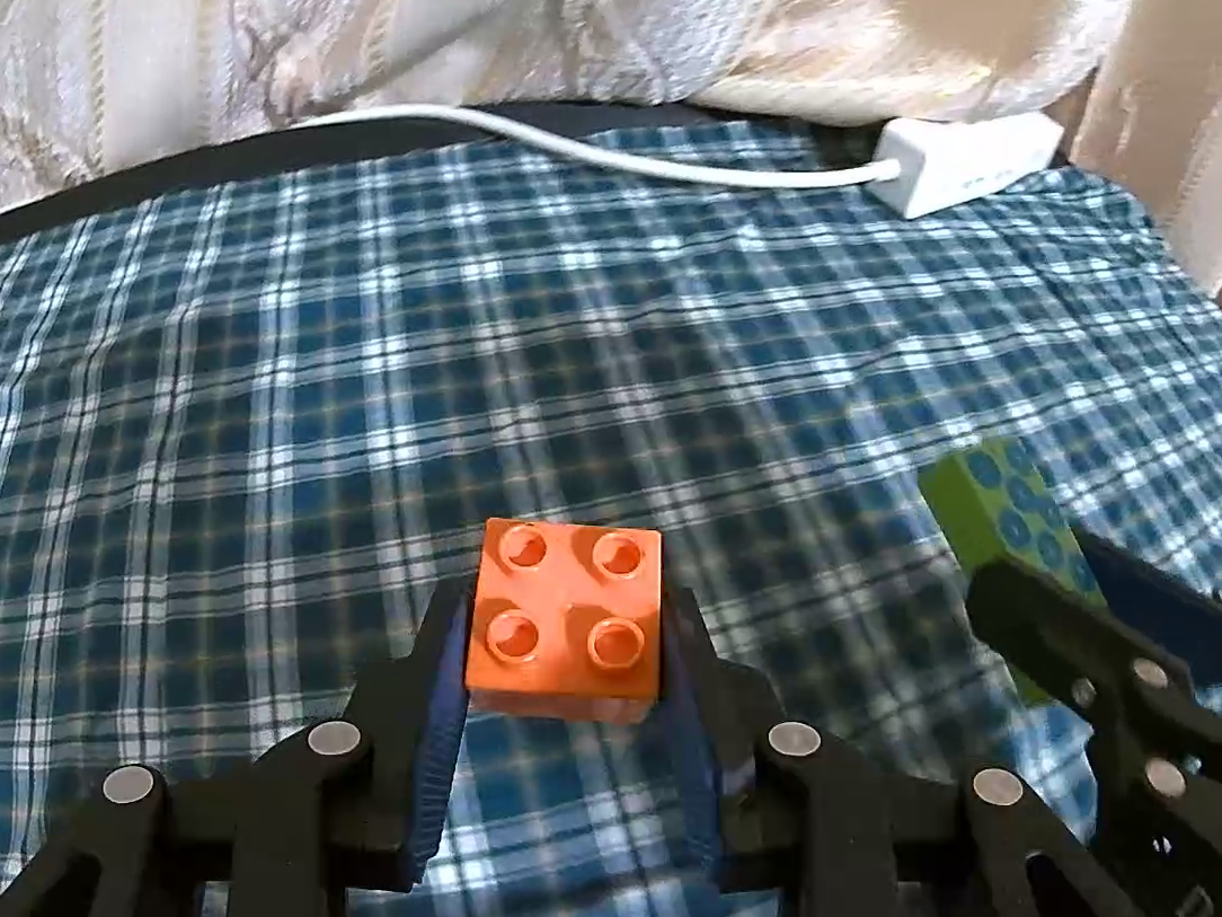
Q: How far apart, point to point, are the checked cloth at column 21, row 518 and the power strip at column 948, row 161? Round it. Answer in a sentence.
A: The distance separating the checked cloth at column 21, row 518 and the power strip at column 948, row 161 is roughly 42 centimeters.
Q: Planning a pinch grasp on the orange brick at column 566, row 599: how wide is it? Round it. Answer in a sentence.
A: From the image, the width of the orange brick at column 566, row 599 is estimated at 3 centimeters.
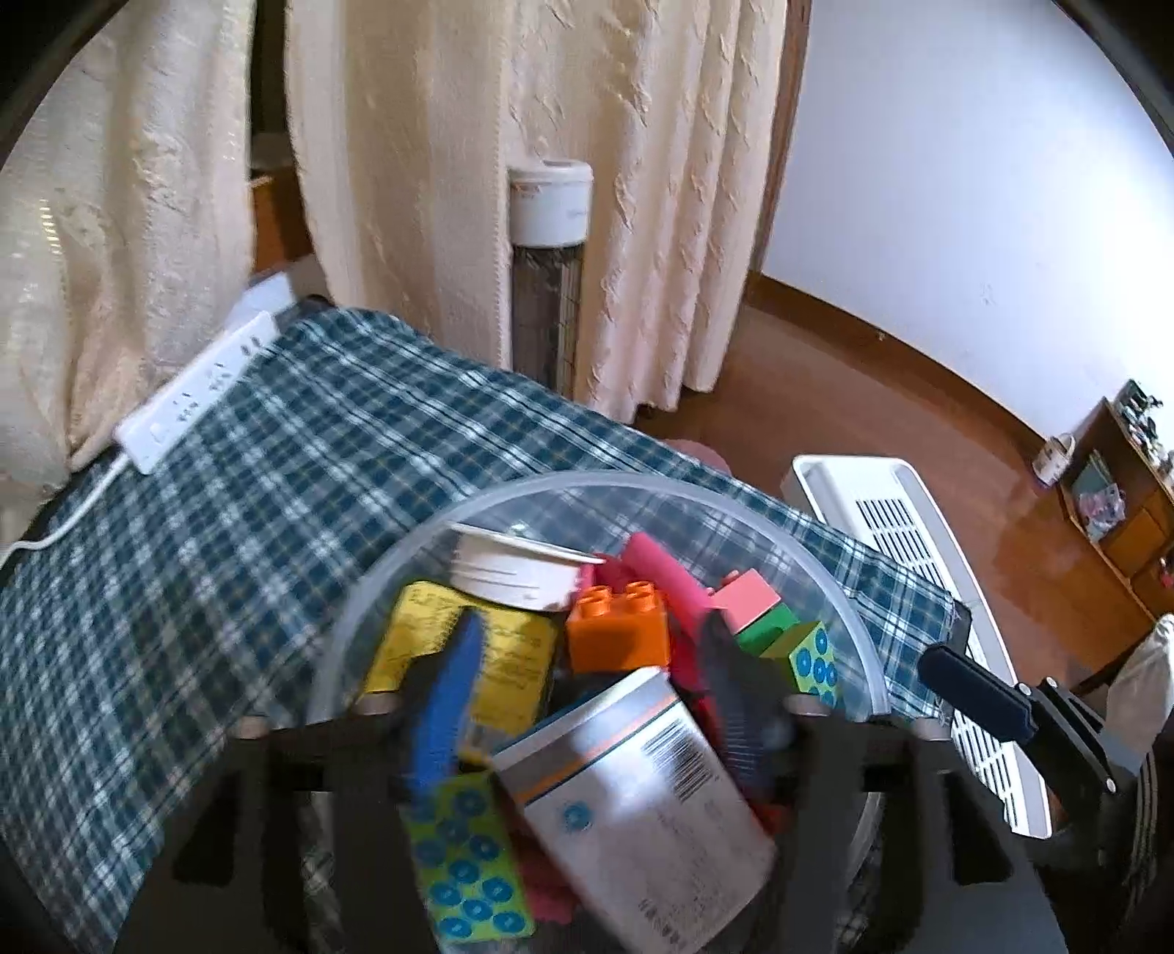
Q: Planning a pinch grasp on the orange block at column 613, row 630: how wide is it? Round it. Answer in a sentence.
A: From the image, the width of the orange block at column 613, row 630 is estimated at 3 centimeters.
